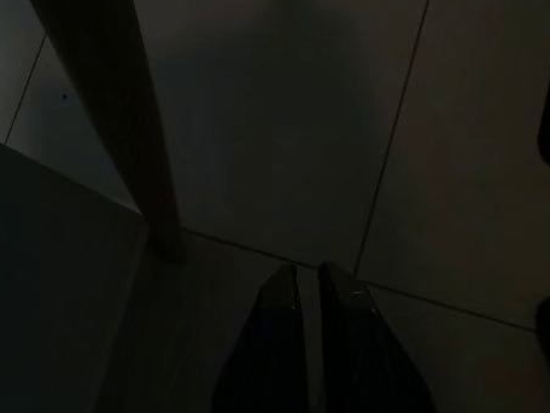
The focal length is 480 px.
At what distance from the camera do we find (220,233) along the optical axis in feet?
2.24

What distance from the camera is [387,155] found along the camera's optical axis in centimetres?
69.2

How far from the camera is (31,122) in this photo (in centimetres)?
76.9

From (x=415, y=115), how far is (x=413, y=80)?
0.180 feet

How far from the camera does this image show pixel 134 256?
2.022ft

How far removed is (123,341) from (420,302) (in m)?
0.41

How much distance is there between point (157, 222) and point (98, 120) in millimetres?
237

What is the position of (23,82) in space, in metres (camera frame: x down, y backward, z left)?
(-0.201, -0.785, 0.409)

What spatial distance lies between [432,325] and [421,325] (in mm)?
14

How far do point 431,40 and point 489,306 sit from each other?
394mm

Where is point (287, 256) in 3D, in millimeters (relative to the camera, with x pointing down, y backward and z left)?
(70, -671, -18)

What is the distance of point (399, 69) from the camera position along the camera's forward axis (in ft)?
2.36

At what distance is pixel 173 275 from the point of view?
67.7cm

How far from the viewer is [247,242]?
26.71 inches

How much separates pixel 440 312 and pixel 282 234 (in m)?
0.24

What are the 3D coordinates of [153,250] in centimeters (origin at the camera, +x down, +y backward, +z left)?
(6.2, -68.0, 17.1)

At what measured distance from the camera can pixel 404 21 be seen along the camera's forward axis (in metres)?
0.74

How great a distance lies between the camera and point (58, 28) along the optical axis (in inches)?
8.62
